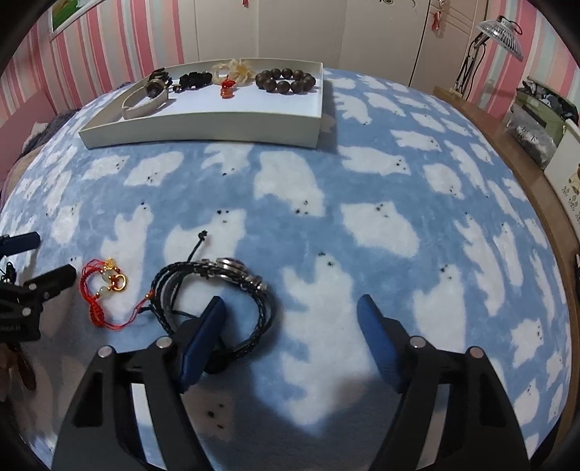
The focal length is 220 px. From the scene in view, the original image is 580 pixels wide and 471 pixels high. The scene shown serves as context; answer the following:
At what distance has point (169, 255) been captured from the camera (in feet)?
0.434

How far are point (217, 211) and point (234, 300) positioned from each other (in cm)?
6.6

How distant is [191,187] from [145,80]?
335mm

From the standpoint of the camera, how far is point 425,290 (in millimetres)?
129

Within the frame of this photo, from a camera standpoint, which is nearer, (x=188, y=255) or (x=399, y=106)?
(x=188, y=255)

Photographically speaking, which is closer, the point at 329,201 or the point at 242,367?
the point at 242,367

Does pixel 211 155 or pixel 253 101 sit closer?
pixel 211 155

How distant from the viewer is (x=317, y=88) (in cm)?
29.2

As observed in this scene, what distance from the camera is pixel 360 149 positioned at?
0.207m

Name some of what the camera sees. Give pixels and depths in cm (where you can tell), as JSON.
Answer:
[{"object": "watch", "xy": [145, 96]}, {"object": "cream bracelet", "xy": [232, 73]}, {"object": "metal charm", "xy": [236, 270], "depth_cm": 11.7}, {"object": "black braided bracelet", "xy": [267, 309]}]

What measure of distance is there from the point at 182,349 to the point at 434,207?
0.210m

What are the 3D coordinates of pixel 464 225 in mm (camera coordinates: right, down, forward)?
(163, -12, 162)

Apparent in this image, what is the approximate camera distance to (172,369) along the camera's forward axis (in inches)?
2.38

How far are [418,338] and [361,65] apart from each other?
4.023 feet

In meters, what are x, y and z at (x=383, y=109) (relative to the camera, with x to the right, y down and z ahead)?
(0.138, -0.191, 0.271)

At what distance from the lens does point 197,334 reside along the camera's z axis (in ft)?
0.257

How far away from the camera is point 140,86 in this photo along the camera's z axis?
0.266 m

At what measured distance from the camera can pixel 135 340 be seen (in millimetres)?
100
